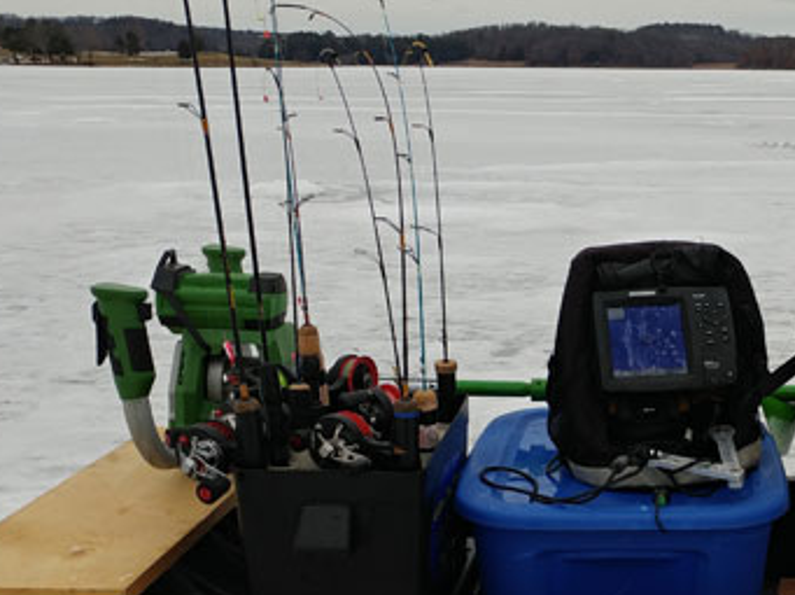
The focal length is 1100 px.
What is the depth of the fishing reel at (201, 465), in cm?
181.9
